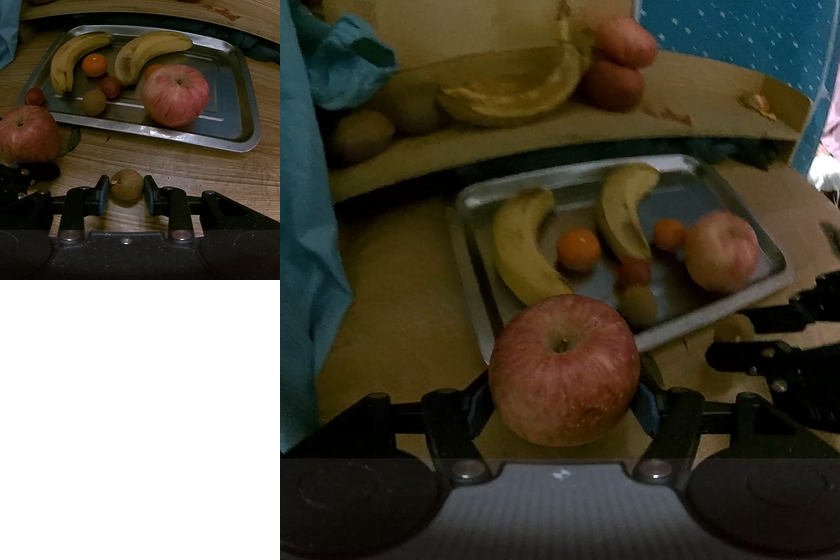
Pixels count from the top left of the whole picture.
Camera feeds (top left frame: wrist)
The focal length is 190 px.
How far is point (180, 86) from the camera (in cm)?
16.1
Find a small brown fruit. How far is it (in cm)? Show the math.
Pixel: (126, 184)
Edge pixels: (126, 168), (127, 201)
Size in pixels = sqrt((127 - 126)^2 + (201 - 168)^2) = 33 px
Real size ≈ 2.5 cm
Distance from the camera = focal length * real size / size in pixels = 190 * 2.5 / 33 = 14.4 cm
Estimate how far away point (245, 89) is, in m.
0.207
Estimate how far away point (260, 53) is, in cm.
25.0
